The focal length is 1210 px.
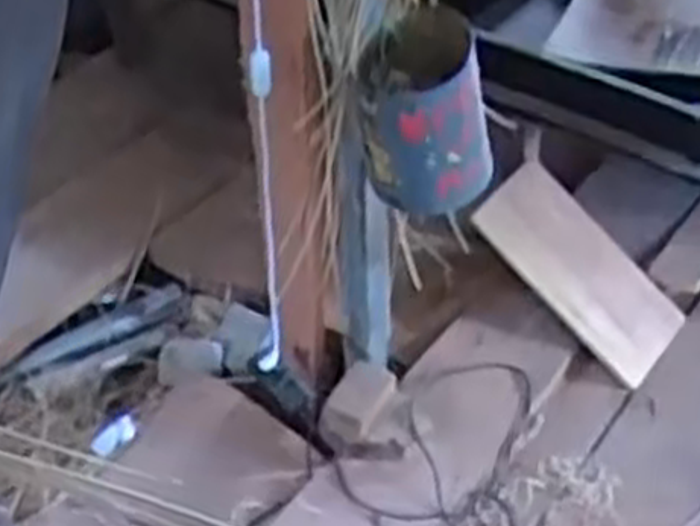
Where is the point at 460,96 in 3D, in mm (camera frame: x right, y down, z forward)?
(130, -194, 1413)

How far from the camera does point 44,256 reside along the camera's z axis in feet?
6.78

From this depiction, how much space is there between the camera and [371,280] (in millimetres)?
1780

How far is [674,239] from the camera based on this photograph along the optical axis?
2001 mm

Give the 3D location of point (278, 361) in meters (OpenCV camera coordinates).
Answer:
(-0.105, 0.145, 1.790)

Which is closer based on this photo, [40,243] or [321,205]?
[321,205]

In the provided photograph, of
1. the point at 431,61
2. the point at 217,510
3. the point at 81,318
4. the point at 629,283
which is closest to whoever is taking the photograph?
the point at 431,61

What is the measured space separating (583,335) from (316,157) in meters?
0.56

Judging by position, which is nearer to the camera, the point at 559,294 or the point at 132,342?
the point at 559,294

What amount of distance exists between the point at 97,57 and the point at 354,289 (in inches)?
46.51

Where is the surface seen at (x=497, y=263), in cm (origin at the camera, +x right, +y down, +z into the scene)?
(22.7, 0.1, 185.9)

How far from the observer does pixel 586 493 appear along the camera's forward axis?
5.595ft

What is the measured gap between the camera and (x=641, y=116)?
172.4 cm

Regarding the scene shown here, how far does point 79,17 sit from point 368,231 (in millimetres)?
1200

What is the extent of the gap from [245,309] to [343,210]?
433mm

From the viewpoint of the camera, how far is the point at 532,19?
1.89 metres

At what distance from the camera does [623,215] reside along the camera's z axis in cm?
201.4

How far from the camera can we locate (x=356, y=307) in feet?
5.93

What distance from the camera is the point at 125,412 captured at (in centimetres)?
188.9

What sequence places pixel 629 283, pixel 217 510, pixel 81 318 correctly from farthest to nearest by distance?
pixel 81 318
pixel 629 283
pixel 217 510

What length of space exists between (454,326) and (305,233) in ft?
1.00

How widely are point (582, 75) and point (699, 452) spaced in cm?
58.7

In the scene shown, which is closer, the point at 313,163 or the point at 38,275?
the point at 313,163
